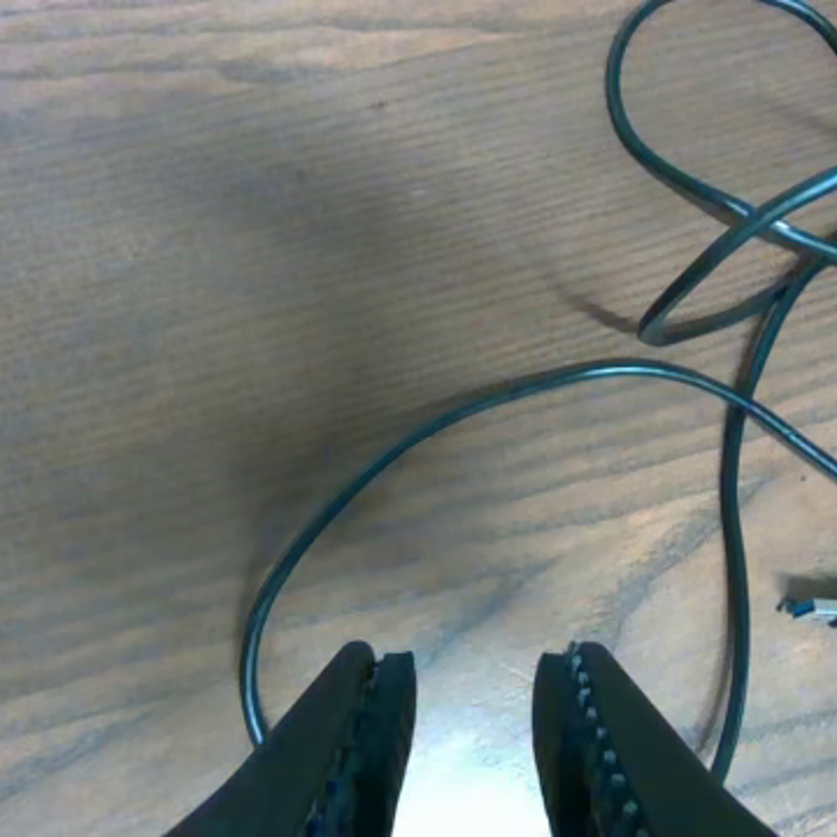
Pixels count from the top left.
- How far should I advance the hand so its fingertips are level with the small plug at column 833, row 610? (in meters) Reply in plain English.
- For the fingertips to be even with the small plug at column 833, row 610, the arm must advance 0.112 m.
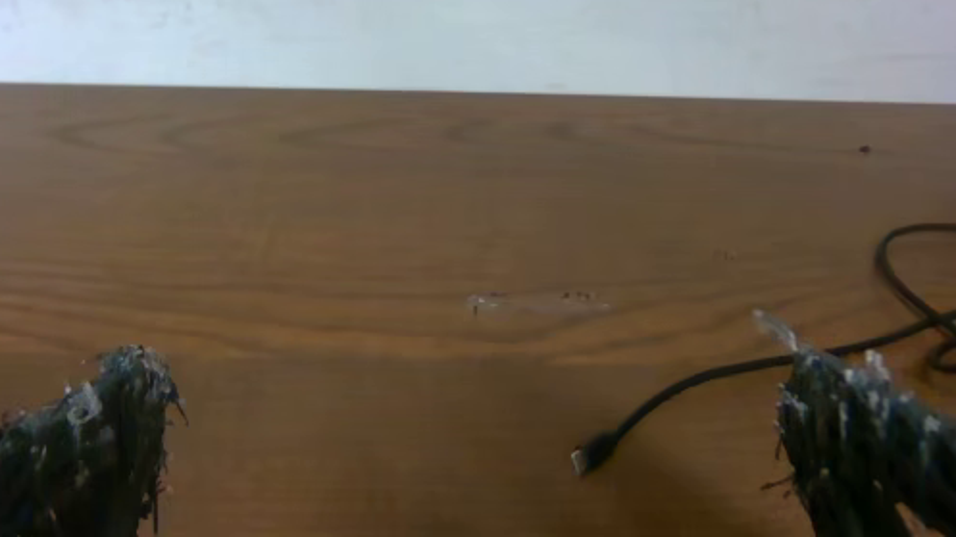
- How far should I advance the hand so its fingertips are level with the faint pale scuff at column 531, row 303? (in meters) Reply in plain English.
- For the fingertips to be even with the faint pale scuff at column 531, row 303, the arm must advance 0.230 m.
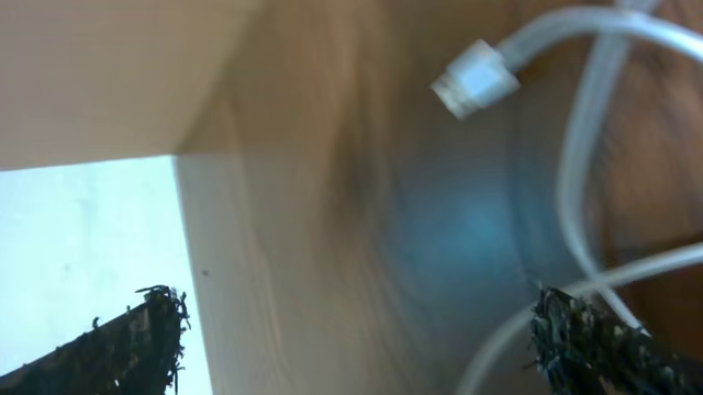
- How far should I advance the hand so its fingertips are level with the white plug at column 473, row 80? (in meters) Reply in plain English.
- For the fingertips to be even with the white plug at column 473, row 80, the arm must advance 0.057 m.
